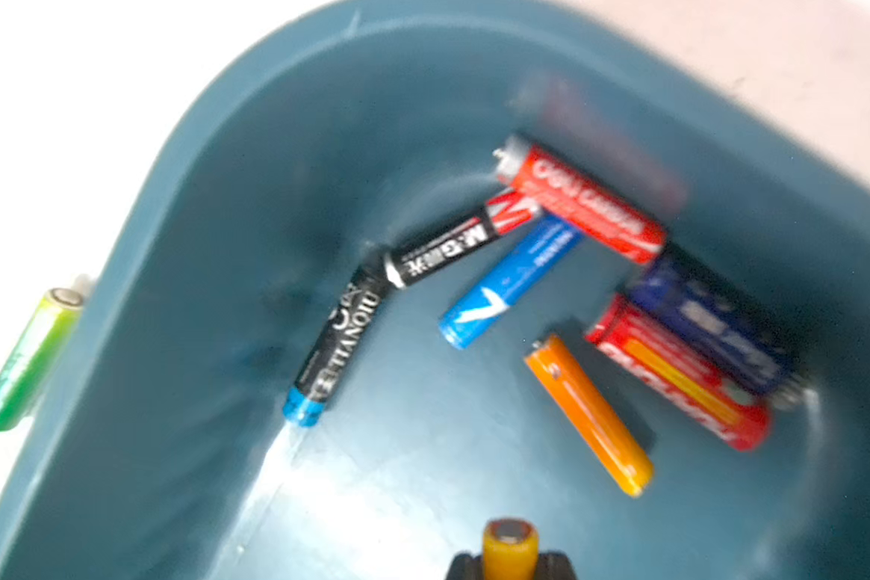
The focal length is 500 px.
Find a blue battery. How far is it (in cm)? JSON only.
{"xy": [552, 236], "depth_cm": 12.5}
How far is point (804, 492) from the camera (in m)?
0.130
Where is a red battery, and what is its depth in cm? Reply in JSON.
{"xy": [632, 339], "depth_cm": 12.2}
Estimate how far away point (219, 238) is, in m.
0.091
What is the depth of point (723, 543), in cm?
13.5
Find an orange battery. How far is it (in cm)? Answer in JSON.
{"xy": [552, 364], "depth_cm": 13.0}
